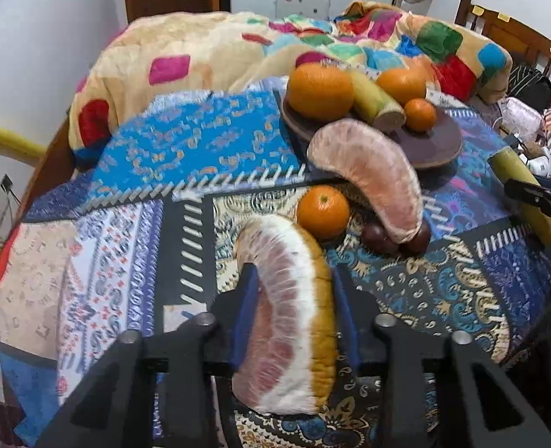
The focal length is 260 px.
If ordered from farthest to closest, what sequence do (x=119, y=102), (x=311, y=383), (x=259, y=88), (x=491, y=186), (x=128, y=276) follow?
1. (x=119, y=102)
2. (x=259, y=88)
3. (x=491, y=186)
4. (x=128, y=276)
5. (x=311, y=383)

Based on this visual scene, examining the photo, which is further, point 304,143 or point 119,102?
point 119,102

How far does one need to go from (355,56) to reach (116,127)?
572 mm

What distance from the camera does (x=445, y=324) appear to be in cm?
12.0

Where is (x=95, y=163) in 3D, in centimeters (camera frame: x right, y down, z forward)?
(-42.6, -13.0, 48.7)

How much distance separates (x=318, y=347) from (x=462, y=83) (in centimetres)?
73.5

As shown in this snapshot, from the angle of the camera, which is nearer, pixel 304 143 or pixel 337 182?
pixel 337 182

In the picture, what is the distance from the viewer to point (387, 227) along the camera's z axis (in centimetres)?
14.8

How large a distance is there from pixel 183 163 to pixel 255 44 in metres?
0.437

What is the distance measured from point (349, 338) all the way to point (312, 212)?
0.088 meters

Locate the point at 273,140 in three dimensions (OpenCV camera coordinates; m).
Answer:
(-0.003, -0.077, 0.231)

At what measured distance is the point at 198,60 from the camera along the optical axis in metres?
0.438

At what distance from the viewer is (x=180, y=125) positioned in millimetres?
251

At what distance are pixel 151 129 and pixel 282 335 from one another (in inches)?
10.06

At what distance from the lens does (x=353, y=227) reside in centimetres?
16.9

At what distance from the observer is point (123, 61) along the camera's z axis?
0.447m

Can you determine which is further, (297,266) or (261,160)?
(261,160)

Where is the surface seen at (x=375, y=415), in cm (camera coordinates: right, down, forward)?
(4.6, 9.6, 9.4)

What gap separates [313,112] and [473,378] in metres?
0.225

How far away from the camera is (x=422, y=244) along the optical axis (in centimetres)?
14.7

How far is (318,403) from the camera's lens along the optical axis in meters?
0.082

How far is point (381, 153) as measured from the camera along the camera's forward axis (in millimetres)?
154

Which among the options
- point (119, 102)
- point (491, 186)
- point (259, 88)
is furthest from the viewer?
point (119, 102)
